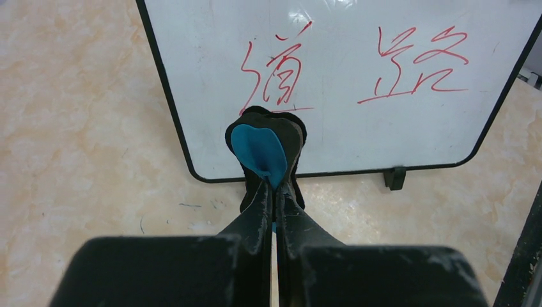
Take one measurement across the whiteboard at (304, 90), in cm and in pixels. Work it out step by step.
Actual size ≈ 28.8 cm
Edges: (165, 90), (507, 90)
Size in the image = 507 - 165 = 342 px
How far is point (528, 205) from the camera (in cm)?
32.2
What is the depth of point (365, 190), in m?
0.319
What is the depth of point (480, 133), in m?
0.272
